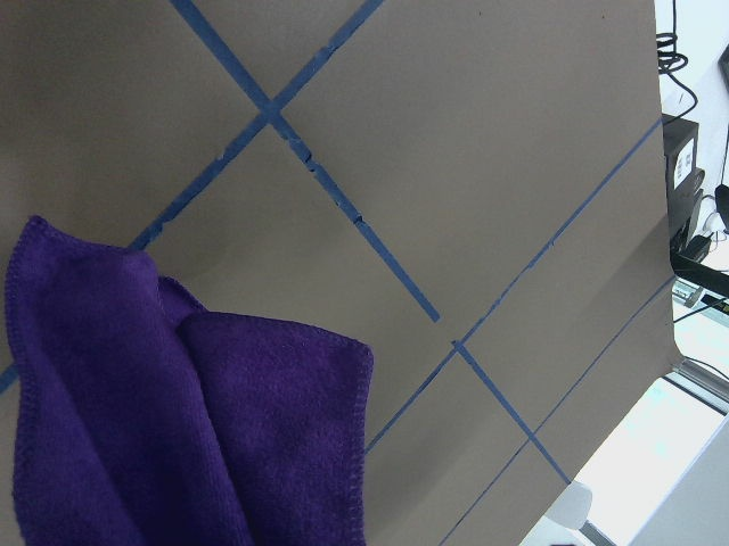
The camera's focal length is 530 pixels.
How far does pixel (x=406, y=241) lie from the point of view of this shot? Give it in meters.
0.50 meters
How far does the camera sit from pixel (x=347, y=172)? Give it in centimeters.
42 centimeters
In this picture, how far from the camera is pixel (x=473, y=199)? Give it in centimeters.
54 centimeters
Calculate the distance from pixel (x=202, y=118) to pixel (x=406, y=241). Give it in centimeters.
23 centimeters
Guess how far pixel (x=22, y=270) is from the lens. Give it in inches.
11 inches
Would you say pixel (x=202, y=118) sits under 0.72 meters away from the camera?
yes
